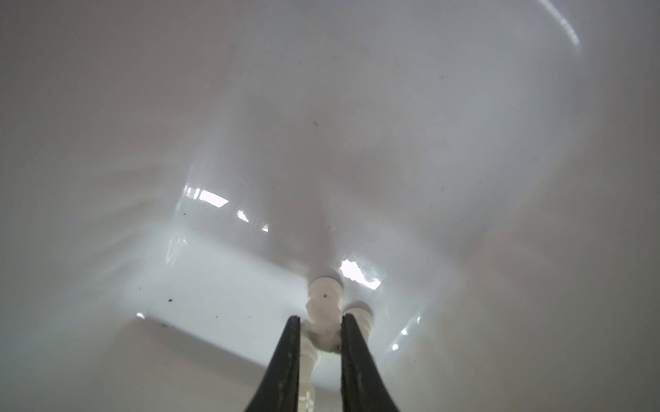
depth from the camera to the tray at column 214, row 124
9.4 centimeters

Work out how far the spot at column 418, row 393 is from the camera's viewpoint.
11.5 centimeters

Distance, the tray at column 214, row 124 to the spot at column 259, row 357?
11.8 centimeters

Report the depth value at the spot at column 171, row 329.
12.5 centimeters

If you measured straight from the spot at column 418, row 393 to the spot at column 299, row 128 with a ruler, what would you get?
13.2 centimeters

